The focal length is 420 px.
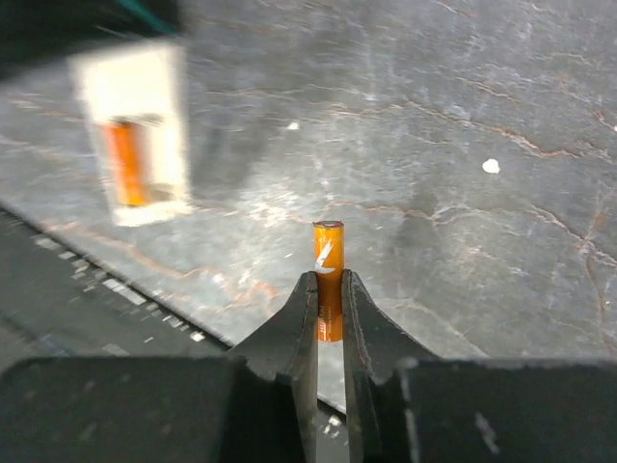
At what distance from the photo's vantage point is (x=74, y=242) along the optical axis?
0.259 metres

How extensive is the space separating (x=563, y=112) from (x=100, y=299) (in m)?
0.269

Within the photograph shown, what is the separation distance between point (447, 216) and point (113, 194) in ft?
0.614

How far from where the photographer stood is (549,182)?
18.3cm

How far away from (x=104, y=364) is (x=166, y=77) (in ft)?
0.429

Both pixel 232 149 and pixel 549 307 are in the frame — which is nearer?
pixel 549 307

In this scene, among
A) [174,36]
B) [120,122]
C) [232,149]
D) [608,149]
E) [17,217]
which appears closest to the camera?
[174,36]

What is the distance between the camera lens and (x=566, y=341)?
0.191 m

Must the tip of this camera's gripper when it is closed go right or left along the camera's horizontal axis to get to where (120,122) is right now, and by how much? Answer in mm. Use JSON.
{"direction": "left", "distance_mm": 74}

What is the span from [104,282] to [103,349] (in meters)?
0.043

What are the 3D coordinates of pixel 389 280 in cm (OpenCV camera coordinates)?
(4.2, 2.5, 21.0)

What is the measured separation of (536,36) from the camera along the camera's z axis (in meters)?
0.177

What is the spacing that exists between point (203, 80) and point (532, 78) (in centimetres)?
16.1

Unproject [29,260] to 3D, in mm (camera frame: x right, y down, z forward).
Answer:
(-173, 18, 268)

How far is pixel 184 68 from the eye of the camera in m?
0.224

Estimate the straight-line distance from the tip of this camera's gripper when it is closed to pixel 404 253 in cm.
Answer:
7.0

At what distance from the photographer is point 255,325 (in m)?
0.234

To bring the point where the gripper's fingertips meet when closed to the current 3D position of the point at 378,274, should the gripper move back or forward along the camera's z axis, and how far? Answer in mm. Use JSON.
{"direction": "forward", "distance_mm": 62}

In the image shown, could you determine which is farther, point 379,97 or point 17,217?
point 17,217

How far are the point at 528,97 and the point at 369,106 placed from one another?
0.072 m

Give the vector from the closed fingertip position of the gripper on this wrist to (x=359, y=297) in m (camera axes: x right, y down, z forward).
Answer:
(0.005, 0.000, -0.037)

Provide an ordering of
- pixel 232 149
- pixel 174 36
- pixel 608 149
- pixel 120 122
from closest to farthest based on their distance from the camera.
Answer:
pixel 174 36, pixel 120 122, pixel 608 149, pixel 232 149

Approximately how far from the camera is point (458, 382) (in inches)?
1.25

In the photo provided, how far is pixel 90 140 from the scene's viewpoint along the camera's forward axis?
0.246 metres

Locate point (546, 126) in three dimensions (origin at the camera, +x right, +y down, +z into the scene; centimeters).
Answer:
(10.7, -4.7, 18.1)

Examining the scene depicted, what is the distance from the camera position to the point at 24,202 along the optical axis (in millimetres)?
265

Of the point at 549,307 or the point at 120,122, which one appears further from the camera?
the point at 549,307
